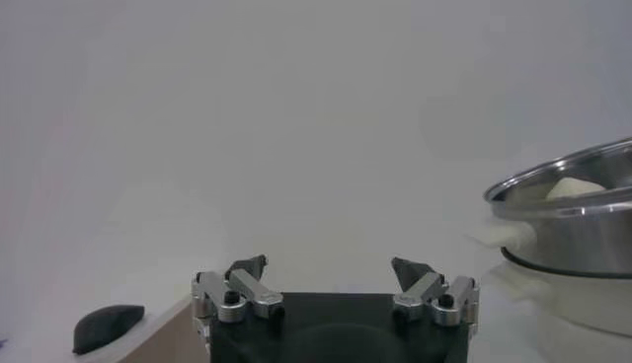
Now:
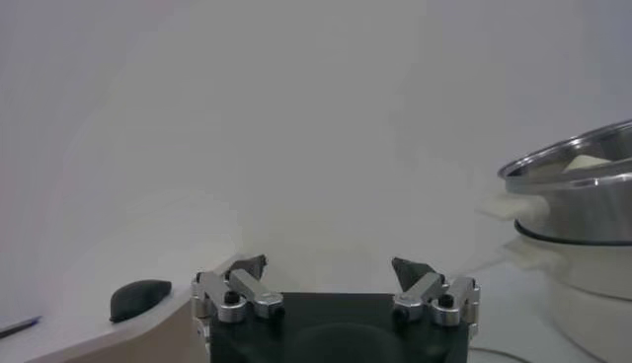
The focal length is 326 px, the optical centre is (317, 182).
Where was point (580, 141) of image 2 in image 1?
[564, 163]
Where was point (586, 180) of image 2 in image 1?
[572, 208]
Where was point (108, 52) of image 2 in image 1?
[84, 64]
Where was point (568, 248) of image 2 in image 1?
[556, 277]
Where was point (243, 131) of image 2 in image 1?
[225, 147]
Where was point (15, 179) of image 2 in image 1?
out of view
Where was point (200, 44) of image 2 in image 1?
[182, 58]
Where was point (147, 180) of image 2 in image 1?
[124, 196]
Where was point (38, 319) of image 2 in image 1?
[3, 342]
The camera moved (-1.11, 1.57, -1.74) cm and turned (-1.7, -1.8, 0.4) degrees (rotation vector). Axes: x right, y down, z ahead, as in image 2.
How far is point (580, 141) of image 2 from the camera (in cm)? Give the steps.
In image 1: (564, 163)
Lens distortion: small
With the camera's turn undone = (564, 163) rotated by (1.7, 1.8, -0.4) degrees = (581, 151)
Parallax in y = 151 - 141 = 10 px
Pixels from centre = 151 - 182 = -31 px
Depth = (focal length · move down - pixels from centre · move ahead) / parallax = (326 · 1.57 - (-31) · (-1.74)) / 10 = (511.82 - 53.94) / 10 = 457.88 / 10 = 45.8 cm
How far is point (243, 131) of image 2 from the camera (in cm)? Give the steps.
In image 1: (225, 147)
Lens distortion: small
With the camera's turn undone = (225, 147) rotated by (1.7, 1.8, -0.4) degrees = (235, 138)
Parallax in x = 235 - 243 = -8 px, too small to triangulate
Estimated depth ≈ 66.8 cm
